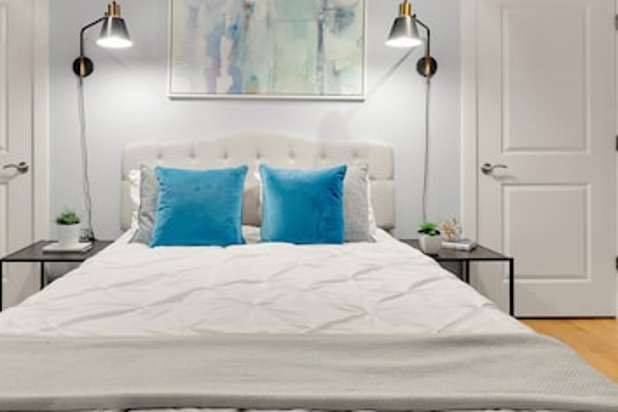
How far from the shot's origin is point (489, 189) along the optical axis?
357 centimetres

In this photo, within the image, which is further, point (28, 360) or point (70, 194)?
point (70, 194)

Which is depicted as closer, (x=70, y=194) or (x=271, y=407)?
(x=271, y=407)

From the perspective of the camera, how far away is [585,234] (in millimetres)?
3654

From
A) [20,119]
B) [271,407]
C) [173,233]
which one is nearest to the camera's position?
[271,407]

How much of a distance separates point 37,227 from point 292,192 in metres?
1.68

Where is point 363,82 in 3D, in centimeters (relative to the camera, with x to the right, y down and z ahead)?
(32, -74, 341)

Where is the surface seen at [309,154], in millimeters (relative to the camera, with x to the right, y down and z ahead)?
(-3, -310, 3368)

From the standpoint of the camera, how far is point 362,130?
11.3 feet

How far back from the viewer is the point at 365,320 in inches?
64.1

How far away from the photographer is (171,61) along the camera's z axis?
3.28m

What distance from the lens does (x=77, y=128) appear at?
3.29 metres

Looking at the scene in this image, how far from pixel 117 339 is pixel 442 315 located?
34.7 inches

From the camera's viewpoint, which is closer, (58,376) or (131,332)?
(58,376)

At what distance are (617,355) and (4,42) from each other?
3.78 meters

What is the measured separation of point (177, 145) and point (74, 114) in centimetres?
66

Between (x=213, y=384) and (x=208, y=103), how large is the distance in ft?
7.95

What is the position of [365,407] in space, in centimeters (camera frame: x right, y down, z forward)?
(10, 38, 114)

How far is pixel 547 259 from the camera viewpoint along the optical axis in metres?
3.64

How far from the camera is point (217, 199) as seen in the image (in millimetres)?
2703

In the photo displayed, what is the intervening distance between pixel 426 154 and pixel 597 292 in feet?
4.36

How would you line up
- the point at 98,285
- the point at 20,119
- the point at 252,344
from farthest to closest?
the point at 20,119, the point at 98,285, the point at 252,344

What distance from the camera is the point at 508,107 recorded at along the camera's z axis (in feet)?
11.6
